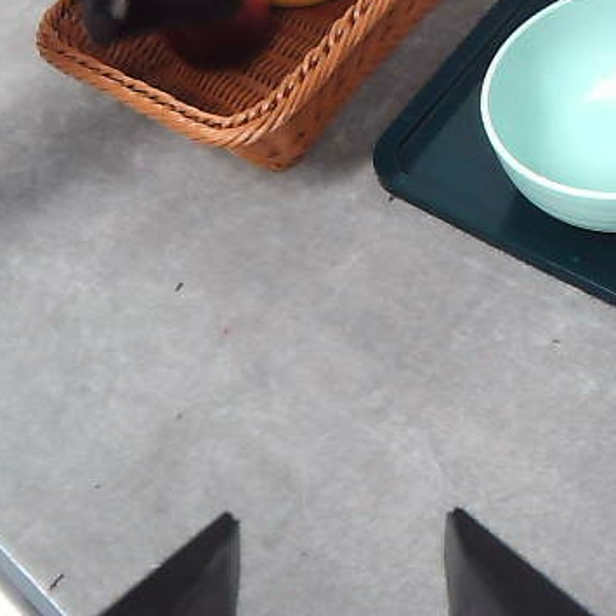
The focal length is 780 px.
Is the gripper pointing at the basket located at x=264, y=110 tightly enough, meaning within 2 cm? (yes/no)
No.

Is the pointing axis of your fingers within 5 cm of the apple? (yes/no)
No.

what is distance of the basket to the camera
It's about 37.2 cm away.

Camera distance of the apple?
45.1 cm, roughly.

